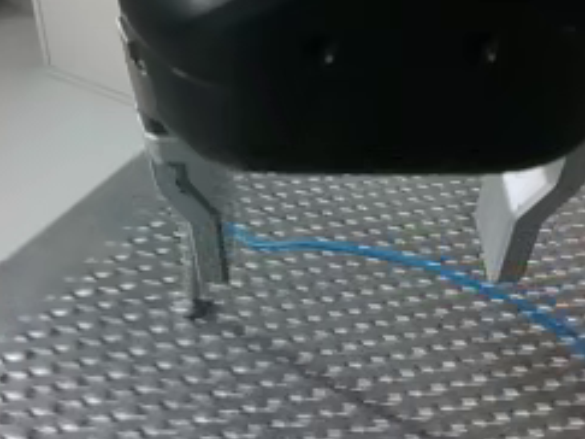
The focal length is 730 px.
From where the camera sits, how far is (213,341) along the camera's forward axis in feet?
1.500

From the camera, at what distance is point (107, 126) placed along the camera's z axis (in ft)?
5.809

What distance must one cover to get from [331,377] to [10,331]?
19.8 centimetres

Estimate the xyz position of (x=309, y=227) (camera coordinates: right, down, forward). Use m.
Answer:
(0.013, 0.006, 0.542)

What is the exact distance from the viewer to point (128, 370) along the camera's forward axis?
43.7 cm

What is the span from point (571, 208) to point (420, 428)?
0.251 m

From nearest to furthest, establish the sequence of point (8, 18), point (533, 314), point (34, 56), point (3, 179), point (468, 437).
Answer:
1. point (468, 437)
2. point (533, 314)
3. point (3, 179)
4. point (34, 56)
5. point (8, 18)

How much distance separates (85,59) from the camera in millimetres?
1812

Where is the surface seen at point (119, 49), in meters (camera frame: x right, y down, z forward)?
(-0.409, -0.401, 1.737)

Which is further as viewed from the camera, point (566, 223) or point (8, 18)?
point (8, 18)

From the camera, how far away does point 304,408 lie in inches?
16.72

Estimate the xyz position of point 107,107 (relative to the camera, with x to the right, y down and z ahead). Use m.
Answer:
(-0.461, -0.279, 1.828)

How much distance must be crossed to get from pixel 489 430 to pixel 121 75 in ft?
5.041

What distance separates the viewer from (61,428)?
40.7 cm

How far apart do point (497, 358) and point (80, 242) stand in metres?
0.292

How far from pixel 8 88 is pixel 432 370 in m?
1.678

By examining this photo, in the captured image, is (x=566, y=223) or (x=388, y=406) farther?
(x=566, y=223)

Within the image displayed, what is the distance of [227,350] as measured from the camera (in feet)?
1.488

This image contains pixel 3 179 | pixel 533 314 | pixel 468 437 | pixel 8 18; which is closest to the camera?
pixel 468 437

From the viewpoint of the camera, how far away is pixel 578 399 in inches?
17.42

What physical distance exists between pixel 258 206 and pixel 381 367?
0.167m

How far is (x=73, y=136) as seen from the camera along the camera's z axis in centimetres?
173.0

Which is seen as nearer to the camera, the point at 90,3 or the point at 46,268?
the point at 46,268
